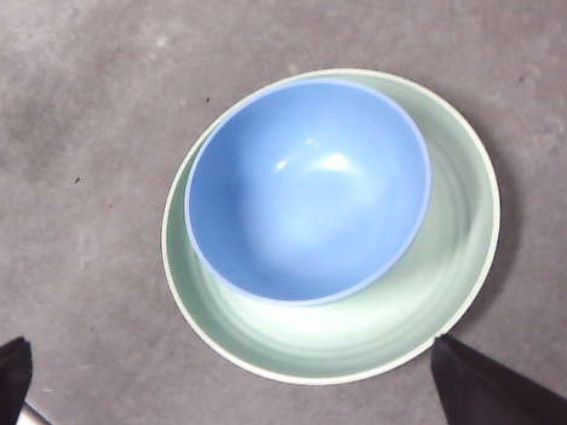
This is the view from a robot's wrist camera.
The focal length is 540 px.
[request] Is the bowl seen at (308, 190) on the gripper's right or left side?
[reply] right
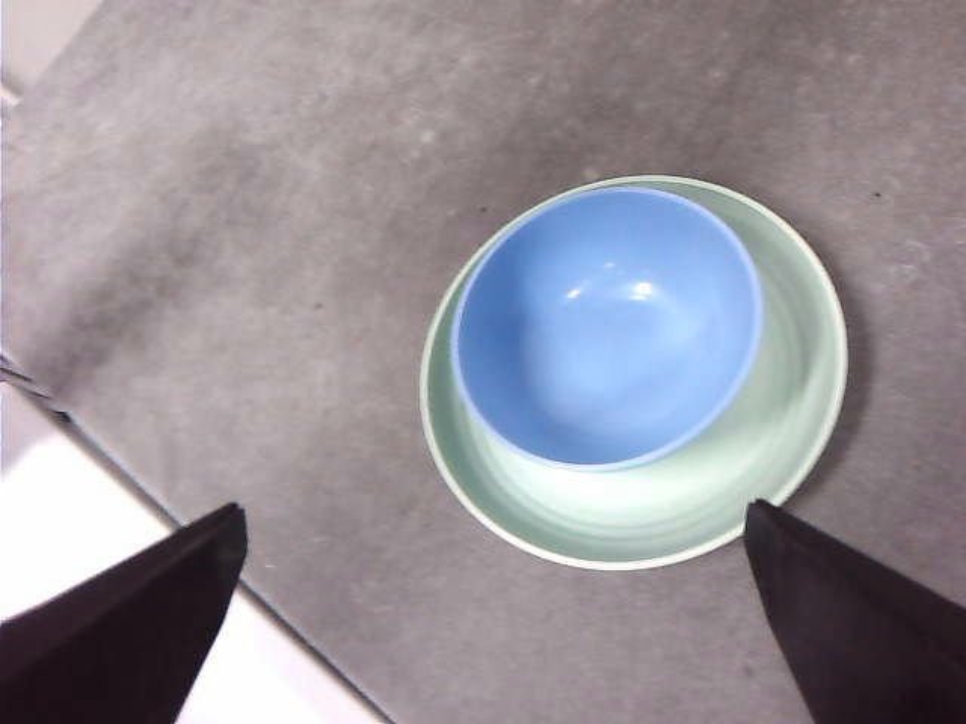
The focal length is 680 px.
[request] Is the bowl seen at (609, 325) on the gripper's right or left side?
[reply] right
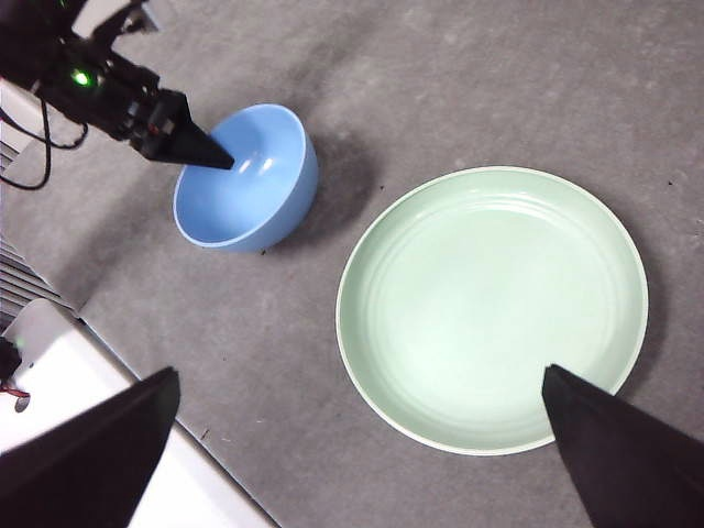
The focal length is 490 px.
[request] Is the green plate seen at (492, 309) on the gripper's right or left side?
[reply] right
